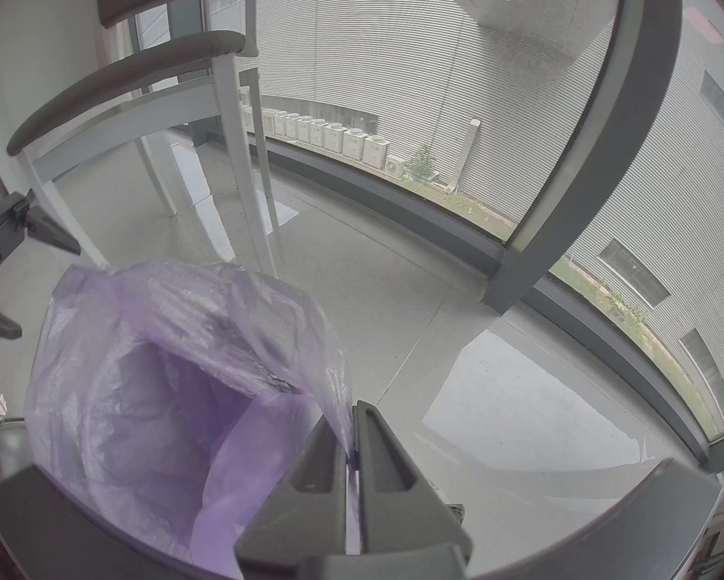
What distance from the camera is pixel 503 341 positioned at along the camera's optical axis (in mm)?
449

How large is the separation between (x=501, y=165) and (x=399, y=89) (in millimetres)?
304

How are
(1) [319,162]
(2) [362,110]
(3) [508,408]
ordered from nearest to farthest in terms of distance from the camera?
1. (3) [508,408]
2. (2) [362,110]
3. (1) [319,162]

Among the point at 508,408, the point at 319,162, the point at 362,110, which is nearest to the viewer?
the point at 508,408

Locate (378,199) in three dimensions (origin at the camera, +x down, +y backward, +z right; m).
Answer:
(-0.251, -0.613, 0.048)

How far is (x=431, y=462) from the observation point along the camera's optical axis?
318 millimetres

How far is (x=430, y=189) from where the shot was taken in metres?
0.584

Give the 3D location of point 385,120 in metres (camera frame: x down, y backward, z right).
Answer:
(-0.447, -0.525, 0.067)

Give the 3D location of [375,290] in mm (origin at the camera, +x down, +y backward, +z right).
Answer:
(1, -496, 30)

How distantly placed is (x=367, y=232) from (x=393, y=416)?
43.5cm

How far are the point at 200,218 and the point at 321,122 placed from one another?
19.16 inches

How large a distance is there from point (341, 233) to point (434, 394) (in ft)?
1.417

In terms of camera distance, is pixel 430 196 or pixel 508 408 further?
pixel 430 196

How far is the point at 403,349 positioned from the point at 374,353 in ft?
0.190

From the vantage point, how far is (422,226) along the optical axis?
0.580 m

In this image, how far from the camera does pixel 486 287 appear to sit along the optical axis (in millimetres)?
527

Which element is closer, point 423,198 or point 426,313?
point 426,313

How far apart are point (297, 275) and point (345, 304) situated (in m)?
0.131

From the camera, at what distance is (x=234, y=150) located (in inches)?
9.31

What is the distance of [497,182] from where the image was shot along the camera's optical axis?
46.1 cm

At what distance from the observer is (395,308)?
47.6 centimetres

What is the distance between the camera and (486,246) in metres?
0.525
